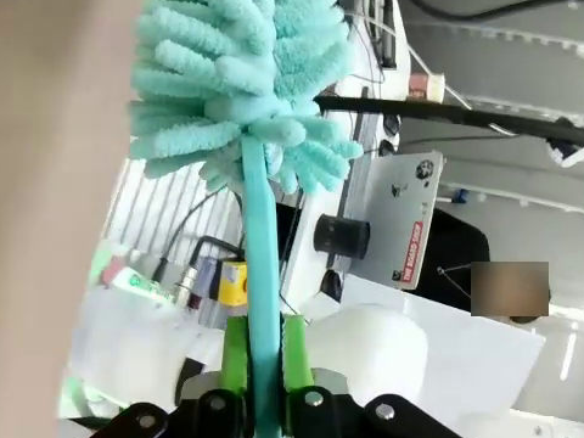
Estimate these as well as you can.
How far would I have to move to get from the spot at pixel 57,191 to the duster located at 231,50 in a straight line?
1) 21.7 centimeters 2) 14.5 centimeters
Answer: 1) 21.7 centimeters
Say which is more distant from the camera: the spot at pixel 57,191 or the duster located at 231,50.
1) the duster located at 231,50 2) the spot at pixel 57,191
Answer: 2) the spot at pixel 57,191
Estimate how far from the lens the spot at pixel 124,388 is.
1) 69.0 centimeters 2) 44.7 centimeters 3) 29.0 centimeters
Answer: 2) 44.7 centimeters
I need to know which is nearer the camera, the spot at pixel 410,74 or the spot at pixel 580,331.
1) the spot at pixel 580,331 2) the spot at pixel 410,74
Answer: 2) the spot at pixel 410,74
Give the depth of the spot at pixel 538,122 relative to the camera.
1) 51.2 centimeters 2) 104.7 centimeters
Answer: 1) 51.2 centimeters
